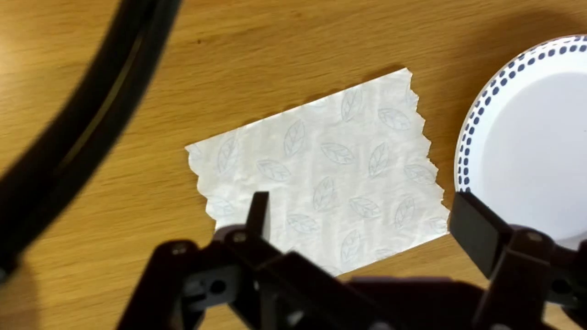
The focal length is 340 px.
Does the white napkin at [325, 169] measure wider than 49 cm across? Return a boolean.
false
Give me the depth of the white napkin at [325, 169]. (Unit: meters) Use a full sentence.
From the lens, the white napkin at [325, 169] is about 0.360 m away.
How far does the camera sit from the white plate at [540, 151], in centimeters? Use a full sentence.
Seen from the camera, the white plate at [540, 151] lies at a depth of 37.7 cm.
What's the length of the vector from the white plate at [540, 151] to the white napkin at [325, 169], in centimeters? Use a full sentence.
Going straight from the white plate at [540, 151] to the white napkin at [325, 169] covers 24.4 cm.
